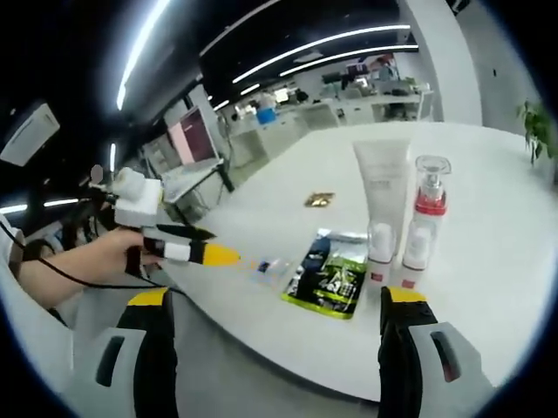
The distance from the camera to the white tube near x=383, y=187 comes out to 172 millimetres.
Of the two, the spot at x=160, y=88 and the red-collared pump bottle near x=430, y=193, the one nearest the camera is the red-collared pump bottle near x=430, y=193.
From the viewpoint of this photo, the spot at x=351, y=71 is 3129 millimetres away.
